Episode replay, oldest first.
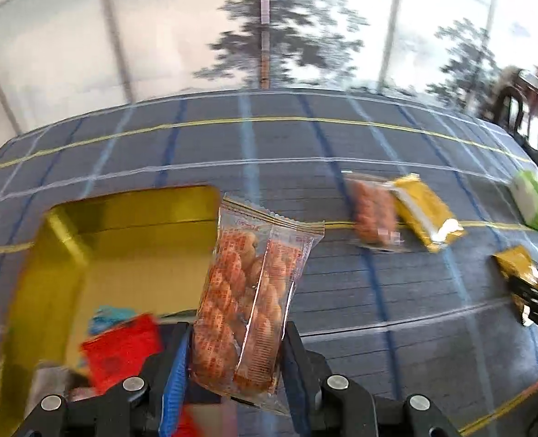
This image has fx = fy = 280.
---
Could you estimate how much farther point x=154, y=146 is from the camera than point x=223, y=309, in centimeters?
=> About 26.0 cm.
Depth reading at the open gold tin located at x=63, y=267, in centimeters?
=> It's about 22.2 cm away.
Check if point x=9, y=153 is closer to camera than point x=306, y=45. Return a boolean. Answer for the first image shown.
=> true
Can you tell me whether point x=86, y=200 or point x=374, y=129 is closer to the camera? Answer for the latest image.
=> Closer: point x=86, y=200
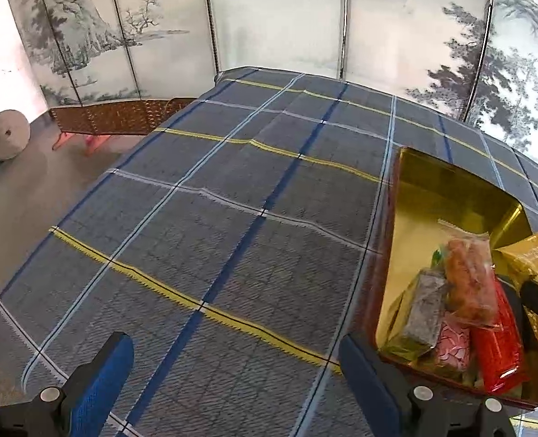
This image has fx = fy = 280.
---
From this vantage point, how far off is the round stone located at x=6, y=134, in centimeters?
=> Roughly 156.9 cm from the viewpoint.
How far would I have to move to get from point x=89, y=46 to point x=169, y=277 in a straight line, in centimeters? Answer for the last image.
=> ~153.9 cm
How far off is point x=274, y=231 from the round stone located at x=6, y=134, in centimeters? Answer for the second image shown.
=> Close to 270.0 cm.
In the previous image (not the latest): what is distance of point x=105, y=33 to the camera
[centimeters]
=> Depth: 66.8 cm.
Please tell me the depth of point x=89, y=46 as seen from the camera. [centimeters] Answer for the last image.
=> Looks like 106.5 cm.
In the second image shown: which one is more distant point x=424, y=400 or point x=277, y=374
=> My answer is point x=277, y=374.
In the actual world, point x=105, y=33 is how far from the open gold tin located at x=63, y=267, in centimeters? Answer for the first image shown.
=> I get 86.5 cm.
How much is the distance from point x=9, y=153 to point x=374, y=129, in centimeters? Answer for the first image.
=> My estimate is 69.8 cm.
